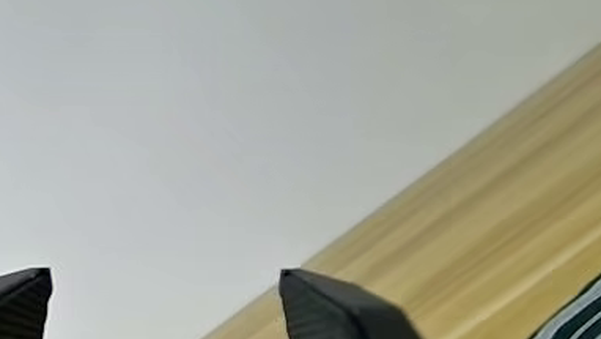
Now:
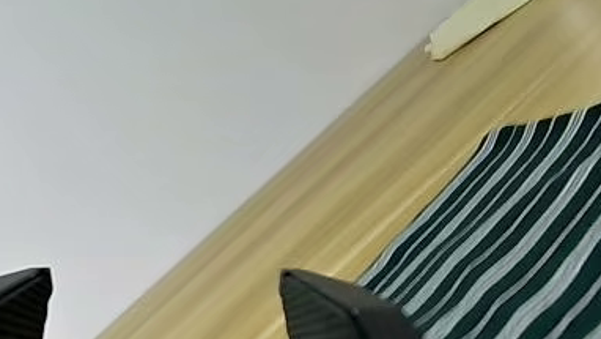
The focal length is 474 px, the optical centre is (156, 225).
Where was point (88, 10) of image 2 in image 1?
[231, 17]
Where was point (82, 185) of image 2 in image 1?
[209, 191]
